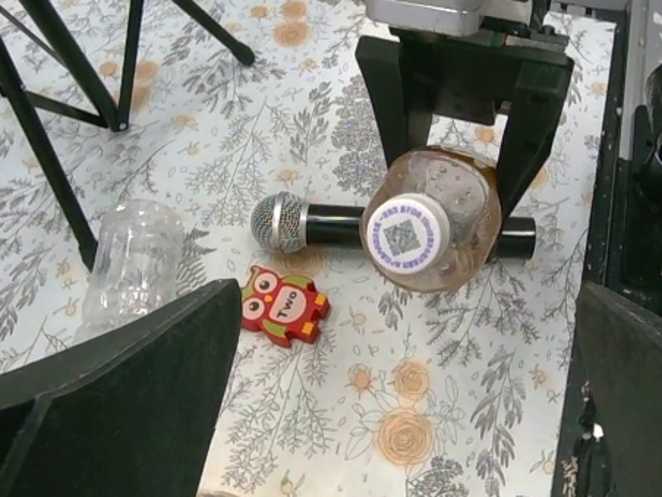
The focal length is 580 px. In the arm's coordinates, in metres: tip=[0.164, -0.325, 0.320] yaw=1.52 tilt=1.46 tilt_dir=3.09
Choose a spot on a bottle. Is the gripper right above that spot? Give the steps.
Bottle: pixel (431, 222)
Going straight down, the gripper lands at: (411, 489)
Gap right in the picture ≈ 0.007 m
Gap up in the picture ≈ 0.052 m
Picture right, in the arm's axes = (cos(yaw), sin(yaw)) = (cos(1.52), sin(1.52)) = (0.051, 0.999)
Picture up, in the arm's axes = (-sin(yaw), cos(yaw)) = (-0.999, 0.051)
Move = gap right × picture right + gap up × picture up = 0.007 × (0.051, 0.999) + 0.052 × (-0.999, 0.051) = (-0.052, 0.010) m
Goal = tip + move = (0.164, -0.325) + (-0.052, 0.010) = (0.112, -0.315) m
Length of the move = √((-0.052)² + 0.010²) = 0.053 m
Lined up (within 0.02 m)? 0.053 ≥ 0.02, so no
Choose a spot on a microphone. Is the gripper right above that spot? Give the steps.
Microphone: pixel (287, 225)
Going straight down, the gripper lands at: (411, 489)
Gap right in the picture ≈ -0.099 m
Gap up in the picture ≈ 0.184 m
Picture right, in the arm's axes = (cos(yaw), sin(yaw)) = (cos(1.52), sin(1.52)) = (0.051, 0.999)
Picture up, in the arm's axes = (-sin(yaw), cos(yaw)) = (-0.999, 0.051)
Move = gap right × picture right + gap up × picture up = -0.099 × (0.051, 0.999) + 0.184 × (-0.999, 0.051) = (-0.189, -0.090) m
Goal = tip + move = (0.164, -0.325) + (-0.189, -0.090) = (-0.025, -0.415) m
Length of the move = √((-0.189)² + (-0.090)²) = 0.209 m
Lined up (within 0.02 m)? 0.209 ≥ 0.02, so no
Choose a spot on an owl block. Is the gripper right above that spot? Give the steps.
Owl block: pixel (284, 308)
Going straight down, the gripper lands at: (411, 489)
Gap right in the picture ≈ -0.099 m
Gap up in the picture ≈ 0.125 m
Picture right, in the arm's axes = (cos(yaw), sin(yaw)) = (cos(1.52), sin(1.52)) = (0.051, 0.999)
Picture up, in the arm's axes = (-sin(yaw), cos(yaw)) = (-0.999, 0.051)
Move = gap right × picture right + gap up × picture up = -0.099 × (0.051, 0.999) + 0.125 × (-0.999, 0.051) = (-0.130, -0.093) m
Goal = tip + move = (0.164, -0.325) + (-0.130, -0.093) = (0.034, -0.418) m
Length of the move = √((-0.130)² + (-0.093)²) = 0.160 m
Lined up (within 0.02 m)? 0.160 ≥ 0.02, so no
